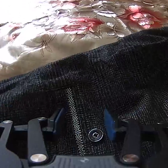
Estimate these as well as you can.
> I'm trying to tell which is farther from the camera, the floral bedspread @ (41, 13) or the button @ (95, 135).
My answer is the floral bedspread.
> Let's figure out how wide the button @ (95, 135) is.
Best guess: 1.4 cm.
